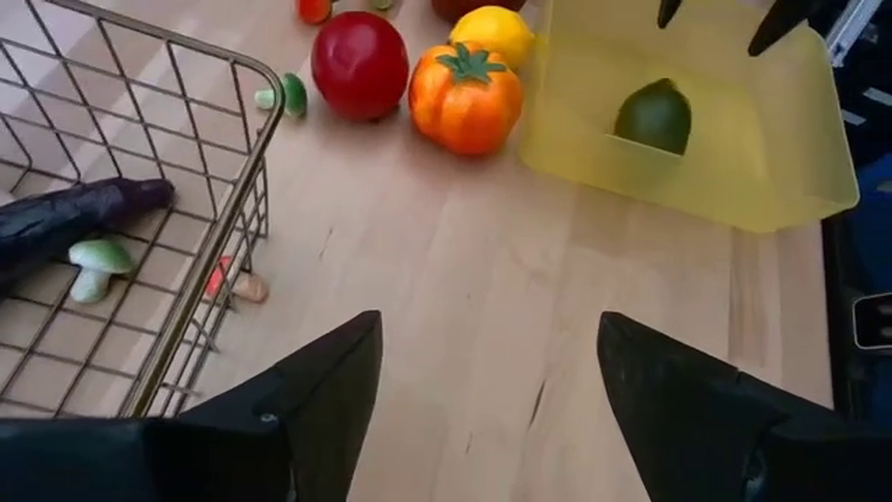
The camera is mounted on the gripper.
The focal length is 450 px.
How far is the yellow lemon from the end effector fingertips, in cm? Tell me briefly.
30 centimetres in a straight line.
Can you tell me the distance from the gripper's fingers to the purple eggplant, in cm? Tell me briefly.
It's 26 centimetres.
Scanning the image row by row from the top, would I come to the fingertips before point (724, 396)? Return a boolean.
True.
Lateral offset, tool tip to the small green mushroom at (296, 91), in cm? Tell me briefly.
Best guess: 12 centimetres left.
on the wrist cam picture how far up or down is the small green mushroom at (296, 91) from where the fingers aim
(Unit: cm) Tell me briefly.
Roughly 6 centimetres up.
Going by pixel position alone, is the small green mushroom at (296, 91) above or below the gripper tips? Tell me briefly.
In the photo, the small green mushroom at (296, 91) is above the gripper tips.
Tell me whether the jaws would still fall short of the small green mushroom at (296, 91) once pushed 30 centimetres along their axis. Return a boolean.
false
